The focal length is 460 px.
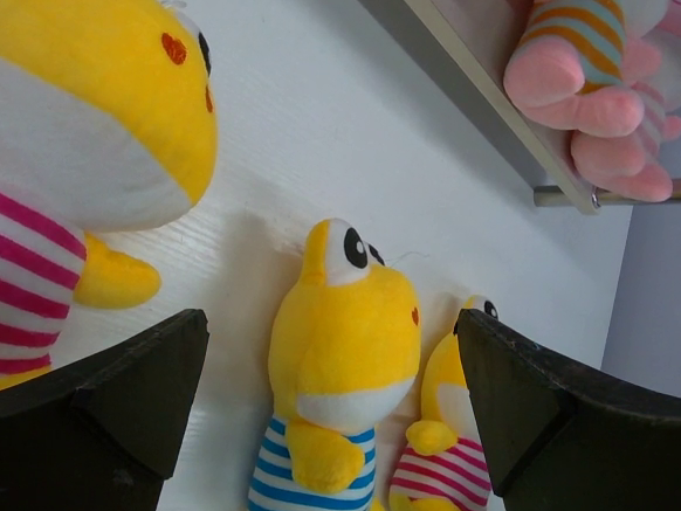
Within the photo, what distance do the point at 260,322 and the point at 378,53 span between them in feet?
0.701

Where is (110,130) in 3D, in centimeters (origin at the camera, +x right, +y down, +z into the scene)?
(-7.6, -4.1, 15.3)

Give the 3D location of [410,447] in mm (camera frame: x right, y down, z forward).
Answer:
(57, 156, 367)

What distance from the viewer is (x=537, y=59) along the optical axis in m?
0.289

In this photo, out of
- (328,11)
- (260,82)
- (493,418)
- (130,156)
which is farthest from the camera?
(328,11)

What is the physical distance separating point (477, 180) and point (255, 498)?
33.2 centimetres

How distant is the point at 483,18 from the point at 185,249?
9.95 inches

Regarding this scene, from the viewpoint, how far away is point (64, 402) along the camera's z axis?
3.06 inches

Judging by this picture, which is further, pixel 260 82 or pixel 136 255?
pixel 260 82

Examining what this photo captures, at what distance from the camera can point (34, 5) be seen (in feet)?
0.453

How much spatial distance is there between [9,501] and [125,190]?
0.396ft

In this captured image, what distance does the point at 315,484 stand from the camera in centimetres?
23.1

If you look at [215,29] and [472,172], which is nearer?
[215,29]

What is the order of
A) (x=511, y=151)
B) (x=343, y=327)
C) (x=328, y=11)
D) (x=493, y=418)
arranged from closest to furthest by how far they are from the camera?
(x=493, y=418)
(x=343, y=327)
(x=328, y=11)
(x=511, y=151)

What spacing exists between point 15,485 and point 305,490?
0.660ft

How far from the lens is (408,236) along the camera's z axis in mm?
375

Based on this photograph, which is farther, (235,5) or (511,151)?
(511,151)

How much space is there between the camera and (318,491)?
0.761 ft

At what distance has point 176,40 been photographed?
0.170 metres

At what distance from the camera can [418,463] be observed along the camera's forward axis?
351mm

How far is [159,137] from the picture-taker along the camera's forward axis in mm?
167

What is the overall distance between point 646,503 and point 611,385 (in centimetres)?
2.7

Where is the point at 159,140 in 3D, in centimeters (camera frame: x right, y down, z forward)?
(-6.5, -4.1, 16.7)
